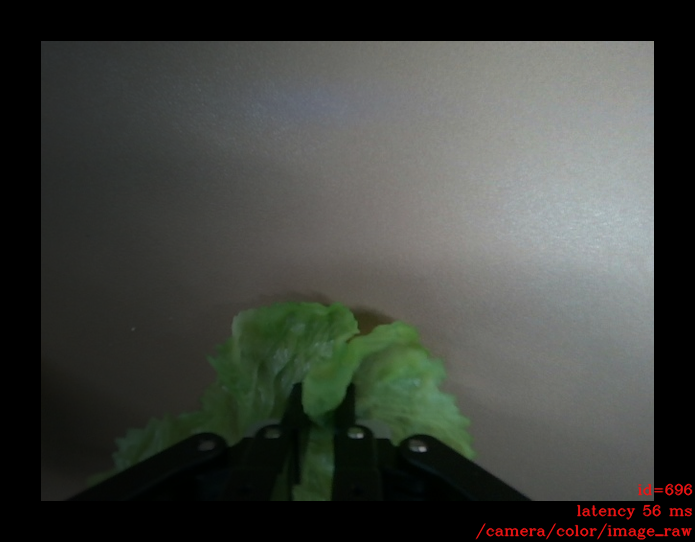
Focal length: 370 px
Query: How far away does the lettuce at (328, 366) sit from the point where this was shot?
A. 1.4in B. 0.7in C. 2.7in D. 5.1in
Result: D. 5.1in
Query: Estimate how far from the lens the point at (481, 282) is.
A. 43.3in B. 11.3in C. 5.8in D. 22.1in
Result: C. 5.8in
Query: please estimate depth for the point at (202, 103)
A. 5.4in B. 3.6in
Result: A. 5.4in
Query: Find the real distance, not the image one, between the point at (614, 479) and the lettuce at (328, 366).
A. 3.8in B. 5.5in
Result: B. 5.5in
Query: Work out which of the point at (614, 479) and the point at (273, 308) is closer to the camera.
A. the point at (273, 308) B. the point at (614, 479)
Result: A. the point at (273, 308)
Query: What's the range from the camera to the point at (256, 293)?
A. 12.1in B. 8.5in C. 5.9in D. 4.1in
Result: C. 5.9in
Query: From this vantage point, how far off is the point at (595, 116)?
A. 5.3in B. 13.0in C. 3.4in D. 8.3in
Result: A. 5.3in
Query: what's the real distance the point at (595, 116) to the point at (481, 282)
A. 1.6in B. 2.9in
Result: B. 2.9in
